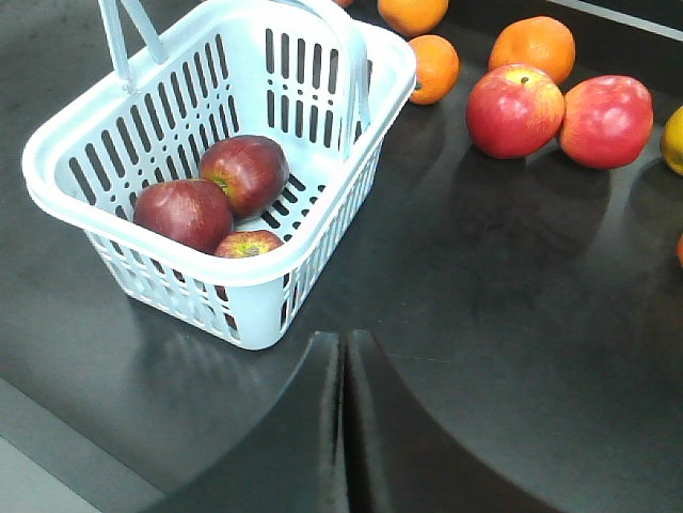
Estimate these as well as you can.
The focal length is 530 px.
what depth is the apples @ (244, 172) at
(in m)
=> 0.453 m
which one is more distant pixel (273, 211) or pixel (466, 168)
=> pixel (466, 168)
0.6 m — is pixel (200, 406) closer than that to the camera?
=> yes
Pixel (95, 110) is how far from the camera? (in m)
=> 0.376 m
